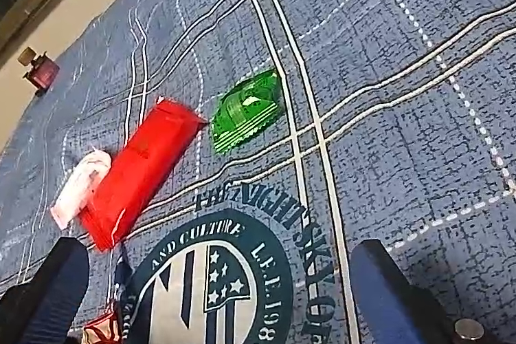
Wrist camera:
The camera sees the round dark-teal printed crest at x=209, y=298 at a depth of 18.7 cm.
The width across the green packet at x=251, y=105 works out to 4.9 cm.
